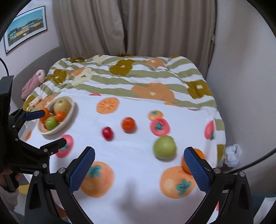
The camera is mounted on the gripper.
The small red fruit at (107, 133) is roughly 0.031 metres across.
